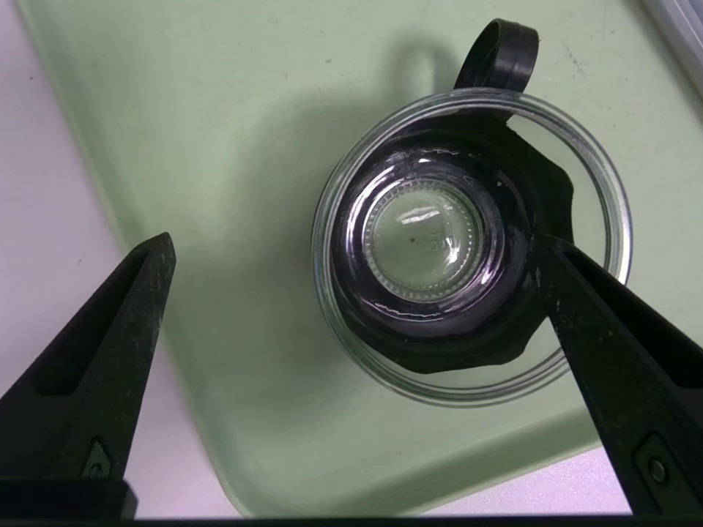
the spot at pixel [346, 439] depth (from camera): 167 millimeters
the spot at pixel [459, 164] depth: 145 millimeters
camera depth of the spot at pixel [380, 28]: 155 millimeters
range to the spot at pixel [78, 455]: 67 millimeters
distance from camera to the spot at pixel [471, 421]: 171 millimeters
